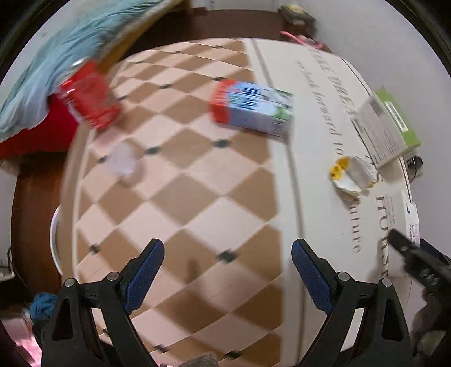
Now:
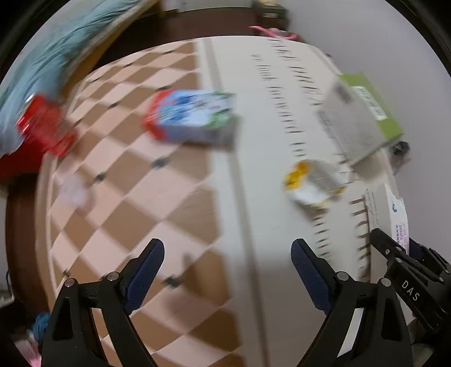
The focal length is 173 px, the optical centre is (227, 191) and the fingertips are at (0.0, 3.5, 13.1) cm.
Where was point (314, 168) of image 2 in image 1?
[352, 164]
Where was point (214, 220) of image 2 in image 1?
[273, 199]
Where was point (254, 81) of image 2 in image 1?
[301, 85]
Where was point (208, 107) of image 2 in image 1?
[272, 101]
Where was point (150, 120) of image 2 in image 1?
[219, 103]
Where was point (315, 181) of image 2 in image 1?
[351, 176]
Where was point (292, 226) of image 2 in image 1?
[334, 211]
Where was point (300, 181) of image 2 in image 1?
[340, 174]
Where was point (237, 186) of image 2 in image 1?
[292, 172]
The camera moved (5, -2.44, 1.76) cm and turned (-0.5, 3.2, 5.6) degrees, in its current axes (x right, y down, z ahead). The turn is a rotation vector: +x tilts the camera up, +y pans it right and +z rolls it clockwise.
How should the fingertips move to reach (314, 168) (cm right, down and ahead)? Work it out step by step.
Same point in image 1: (352, 164)
Lens distortion: too large to triangulate
Depth by eye ≈ 15.3 cm
Right of the camera ≈ 8.5 cm
Down from the camera ≈ -2.2 cm
Offset = (right, down, depth) - fingertips = (8.5, -2.2, 15.3) - (0.0, 3.5, 13.1) = (8.5, -5.7, 2.2) cm
Would the fingertips close on that exact spot? no
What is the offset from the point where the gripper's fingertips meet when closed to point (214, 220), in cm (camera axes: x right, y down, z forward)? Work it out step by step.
Same point in image 1: (273, 199)
Lens distortion: small
Without the rotation = (273, 199) rotated by (0.5, -3.2, -5.6) degrees = (263, 193)
Disparity in x = 263 - 214 = 49 px
Pixels from centre = 263 - 227 = 36 px
Depth = (focal length × move right - pixels from centre × move ahead) / disparity = (173 × 5 - 36 × 1.76) / 49 = (865 - 63.36) / 49 = 801.64 / 49 = 16.4 cm
Right of the camera = (x - centre x) × depth / focal length = (214 - 227) × 16.4 / 173 = -1.2 cm
Down from the camera = (y - centre y) × depth / focal length = (220 - 191) × 16.4 / 173 = 2.7 cm
Offset = (right, down, depth) - fingertips = (-1.2, 2.7, 16.4) - (0.0, 3.5, 13.1) = (-1.2, -0.8, 3.3) cm
Would the fingertips close on that exact spot? no
